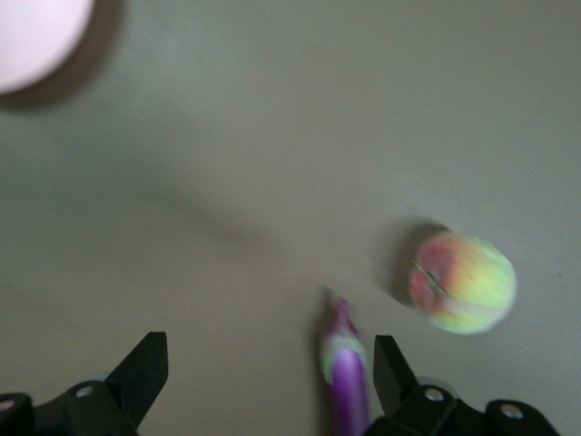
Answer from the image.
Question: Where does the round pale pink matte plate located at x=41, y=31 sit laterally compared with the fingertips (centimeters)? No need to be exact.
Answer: Looks like 19 centimeters to the left.

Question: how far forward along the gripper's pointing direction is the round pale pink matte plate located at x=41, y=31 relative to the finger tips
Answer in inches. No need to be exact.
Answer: About 5 inches, forward only.

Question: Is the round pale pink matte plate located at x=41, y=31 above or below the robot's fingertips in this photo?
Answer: The round pale pink matte plate located at x=41, y=31 appears above the robot's fingertips in the photo.

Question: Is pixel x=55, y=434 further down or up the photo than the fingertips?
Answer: Pixel x=55, y=434 is further down in the photo.

